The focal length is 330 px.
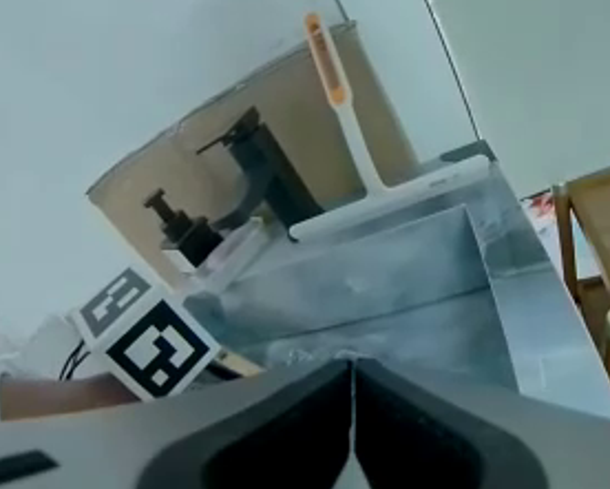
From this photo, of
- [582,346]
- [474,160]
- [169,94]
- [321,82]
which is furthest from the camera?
[169,94]

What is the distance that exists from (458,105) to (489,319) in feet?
0.88

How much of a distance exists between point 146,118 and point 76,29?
0.19 metres

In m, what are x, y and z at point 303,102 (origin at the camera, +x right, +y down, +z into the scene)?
(-0.005, -0.182, 0.408)

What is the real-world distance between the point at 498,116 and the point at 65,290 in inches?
48.64

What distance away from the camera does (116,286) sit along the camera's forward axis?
9.68 inches

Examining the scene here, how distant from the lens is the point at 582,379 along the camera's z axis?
14.1 cm

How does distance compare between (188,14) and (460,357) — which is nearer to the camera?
(460,357)

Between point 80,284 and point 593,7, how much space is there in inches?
53.71

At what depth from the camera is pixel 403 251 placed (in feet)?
1.17

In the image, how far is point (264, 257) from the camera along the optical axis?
449 millimetres

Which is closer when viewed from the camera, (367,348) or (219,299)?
(367,348)

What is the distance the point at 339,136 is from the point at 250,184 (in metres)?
0.15

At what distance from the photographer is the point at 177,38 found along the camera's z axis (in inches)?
16.43

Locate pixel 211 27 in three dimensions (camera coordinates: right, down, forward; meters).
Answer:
(-0.138, -0.288, 0.398)

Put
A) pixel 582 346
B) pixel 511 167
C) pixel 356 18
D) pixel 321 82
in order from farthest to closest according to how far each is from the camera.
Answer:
pixel 511 167
pixel 321 82
pixel 356 18
pixel 582 346

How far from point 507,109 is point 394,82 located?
0.35m

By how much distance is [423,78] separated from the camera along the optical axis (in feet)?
1.18

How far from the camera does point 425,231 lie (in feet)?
1.09

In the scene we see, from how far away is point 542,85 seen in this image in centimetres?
50.0

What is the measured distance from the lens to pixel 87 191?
2.106 ft

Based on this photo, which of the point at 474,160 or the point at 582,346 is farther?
the point at 474,160

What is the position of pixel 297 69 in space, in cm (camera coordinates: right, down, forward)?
(-1.5, -21.6, 38.3)
